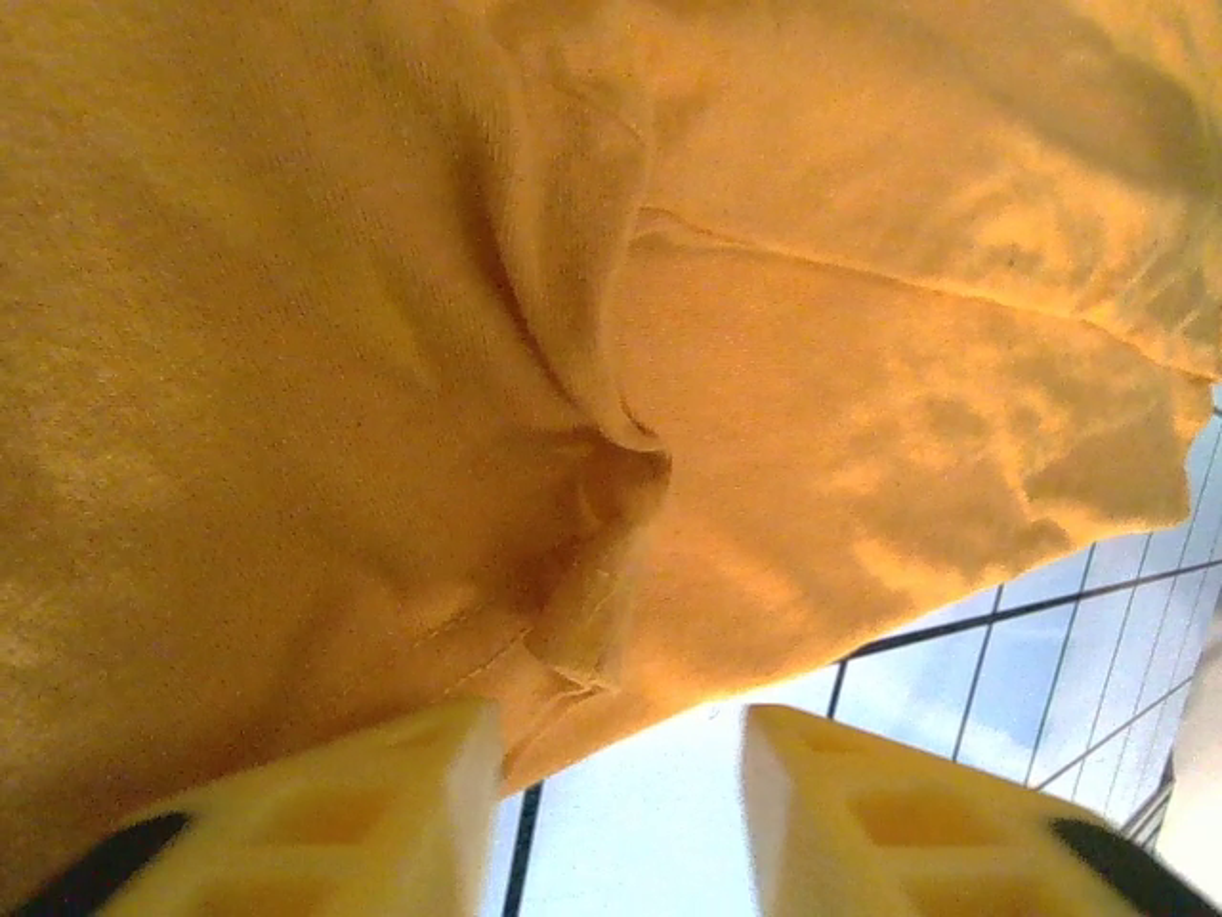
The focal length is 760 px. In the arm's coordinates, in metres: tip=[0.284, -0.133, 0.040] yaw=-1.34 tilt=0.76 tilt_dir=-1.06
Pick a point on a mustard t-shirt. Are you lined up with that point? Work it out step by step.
Mustard t-shirt: at (764, 383)
Spot straight below the gripper: (507, 663)
Offset right in the image ~ 0.060 m
Offset up in the image ~ 0.035 m
Image right, in the arm's axes = (cos(yaw), sin(yaw)) = (cos(-1.34), sin(-1.34)) = (0.229, -0.973)
Image up, in the arm's axes = (-sin(yaw), cos(yaw)) = (0.973, 0.229)
Move = offset right * image right + offset up * image up = 0.060 * (0.229, -0.973) + 0.035 * (0.973, 0.229) = (0.048, -0.050) m
Target = tip + move = (0.284, -0.133) + (0.048, -0.050) = (0.332, -0.183) m
Distance to move = sqrt(0.048**2 + (-0.050)**2) = 0.069 m
Lined up (within 0.02 m)? 0.069 >= 0.02, so no
